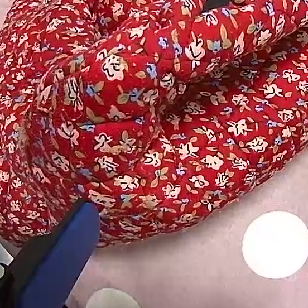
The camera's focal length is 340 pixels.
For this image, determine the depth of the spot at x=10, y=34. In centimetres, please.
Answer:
25.7
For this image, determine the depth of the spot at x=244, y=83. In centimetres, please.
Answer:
19.3
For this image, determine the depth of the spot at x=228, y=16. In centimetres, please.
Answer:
14.0
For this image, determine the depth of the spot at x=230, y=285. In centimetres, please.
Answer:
27.6
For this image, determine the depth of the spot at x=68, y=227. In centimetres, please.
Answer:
10.7
